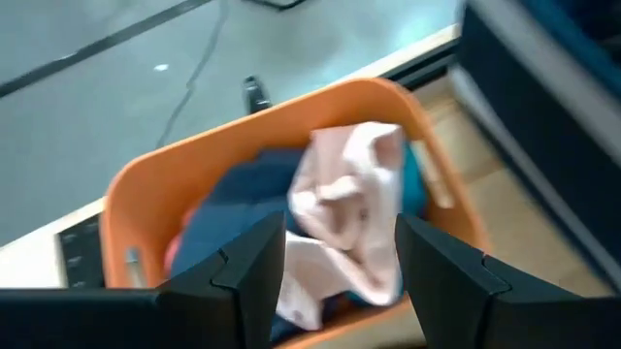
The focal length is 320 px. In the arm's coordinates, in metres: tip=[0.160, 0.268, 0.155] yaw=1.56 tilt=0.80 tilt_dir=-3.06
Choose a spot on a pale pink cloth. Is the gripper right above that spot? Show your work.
Pale pink cloth: pixel (346, 209)
Going straight down, the gripper lands at: (344, 268)
Error right in the image ≈ 0.003 m
Error up in the image ≈ 0.033 m
Image right, in the arm's axes = (cos(yaw), sin(yaw)) = (cos(1.56), sin(1.56)) = (0.011, 1.000)
Image up, in the arm's axes = (-sin(yaw), cos(yaw)) = (-1.000, 0.011)
Move = error right · image right + error up · image up = 0.003 · (0.011, 1.000) + 0.033 · (-1.000, 0.011) = (-0.033, 0.003) m
Target = tip + move = (0.160, 0.268) + (-0.033, 0.003) = (0.127, 0.271) m
Length of the move = √((-0.033)² + 0.003²) = 0.033 m
Lined up (within 0.02 m)? 0.033 ≥ 0.02, so no
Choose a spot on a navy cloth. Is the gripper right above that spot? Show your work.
Navy cloth: pixel (233, 209)
Going straight down, the gripper lands at: (344, 268)
Error right in the image ≈ -0.073 m
Error up in the image ≈ 0.042 m
Image right, in the arm's axes = (cos(yaw), sin(yaw)) = (cos(1.56), sin(1.56)) = (0.011, 1.000)
Image up, in the arm's axes = (-sin(yaw), cos(yaw)) = (-1.000, 0.011)
Move = error right · image right + error up · image up = -0.073 · (0.011, 1.000) + 0.042 · (-1.000, 0.011) = (-0.043, -0.073) m
Target = tip + move = (0.160, 0.268) + (-0.043, -0.073) = (0.117, 0.195) m
Length of the move = √((-0.043)² + (-0.073)²) = 0.085 m
Lined up (within 0.02 m)? 0.085 ≥ 0.02, so no
